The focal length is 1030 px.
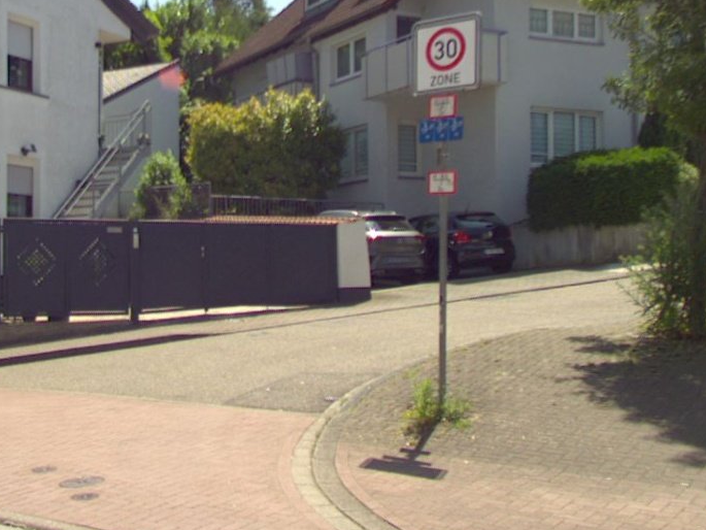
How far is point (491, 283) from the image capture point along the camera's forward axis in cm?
2237

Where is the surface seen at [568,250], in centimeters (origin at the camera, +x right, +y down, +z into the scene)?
(440, -32, 2344)

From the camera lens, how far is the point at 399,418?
31.1 ft

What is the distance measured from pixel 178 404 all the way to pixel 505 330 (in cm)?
552

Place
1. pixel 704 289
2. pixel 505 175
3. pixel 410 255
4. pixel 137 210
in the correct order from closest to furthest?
pixel 704 289
pixel 410 255
pixel 505 175
pixel 137 210

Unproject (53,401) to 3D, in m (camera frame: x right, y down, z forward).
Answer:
(-3.36, 1.51, 11.26)

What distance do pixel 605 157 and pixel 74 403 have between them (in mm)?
15587

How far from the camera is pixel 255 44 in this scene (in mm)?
37181

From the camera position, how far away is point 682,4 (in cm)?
1272

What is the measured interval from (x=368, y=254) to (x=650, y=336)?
6.94 metres

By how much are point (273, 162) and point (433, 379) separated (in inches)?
628

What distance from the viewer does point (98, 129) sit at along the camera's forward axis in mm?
22004

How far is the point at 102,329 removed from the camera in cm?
1623

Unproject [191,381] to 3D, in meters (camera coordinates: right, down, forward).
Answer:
(-1.92, 1.35, 12.18)

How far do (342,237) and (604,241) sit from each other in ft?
22.1

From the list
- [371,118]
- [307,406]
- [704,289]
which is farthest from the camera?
[371,118]

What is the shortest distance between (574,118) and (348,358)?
50.6 feet

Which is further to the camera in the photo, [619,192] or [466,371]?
[619,192]

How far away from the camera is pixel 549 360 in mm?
11504

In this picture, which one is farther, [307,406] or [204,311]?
[204,311]

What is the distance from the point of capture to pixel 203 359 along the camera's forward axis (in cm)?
1386

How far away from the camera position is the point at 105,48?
76.9ft

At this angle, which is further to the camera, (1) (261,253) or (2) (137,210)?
(2) (137,210)
